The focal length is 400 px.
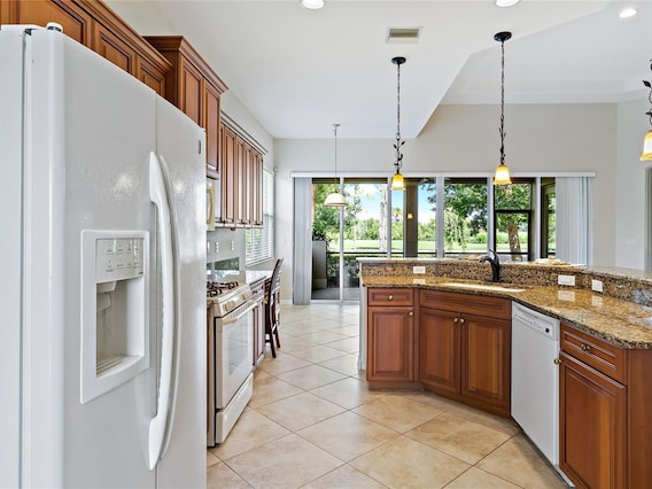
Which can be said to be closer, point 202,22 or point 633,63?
point 202,22

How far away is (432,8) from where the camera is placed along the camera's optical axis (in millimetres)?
2863

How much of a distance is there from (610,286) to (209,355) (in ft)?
8.90

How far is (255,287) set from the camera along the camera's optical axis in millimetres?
3587

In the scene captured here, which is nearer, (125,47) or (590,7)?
(125,47)

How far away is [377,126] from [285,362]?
13.2 ft

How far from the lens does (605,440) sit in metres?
1.68

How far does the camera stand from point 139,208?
1.00 metres

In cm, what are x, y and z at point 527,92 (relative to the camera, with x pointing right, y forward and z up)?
(320, 619, 241)

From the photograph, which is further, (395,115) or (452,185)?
(452,185)

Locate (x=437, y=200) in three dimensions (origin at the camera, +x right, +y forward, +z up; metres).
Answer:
(2.02, 7.10, 0.80)

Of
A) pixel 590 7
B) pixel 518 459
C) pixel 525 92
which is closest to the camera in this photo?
pixel 518 459

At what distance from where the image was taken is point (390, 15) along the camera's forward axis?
2.97m

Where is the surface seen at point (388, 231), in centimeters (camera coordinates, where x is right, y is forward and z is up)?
(116, 732, 24)

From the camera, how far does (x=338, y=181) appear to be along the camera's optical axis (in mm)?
7391

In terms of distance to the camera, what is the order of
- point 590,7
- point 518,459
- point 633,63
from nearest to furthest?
point 518,459, point 590,7, point 633,63

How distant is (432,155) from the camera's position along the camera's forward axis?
22.8 feet

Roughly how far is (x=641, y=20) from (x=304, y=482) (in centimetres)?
506

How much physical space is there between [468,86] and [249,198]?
3.89 meters

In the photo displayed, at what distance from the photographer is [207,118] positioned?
9.48ft

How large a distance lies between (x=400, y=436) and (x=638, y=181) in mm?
6265

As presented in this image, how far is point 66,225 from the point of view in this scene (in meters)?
0.78

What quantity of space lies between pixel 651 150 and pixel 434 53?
1953mm
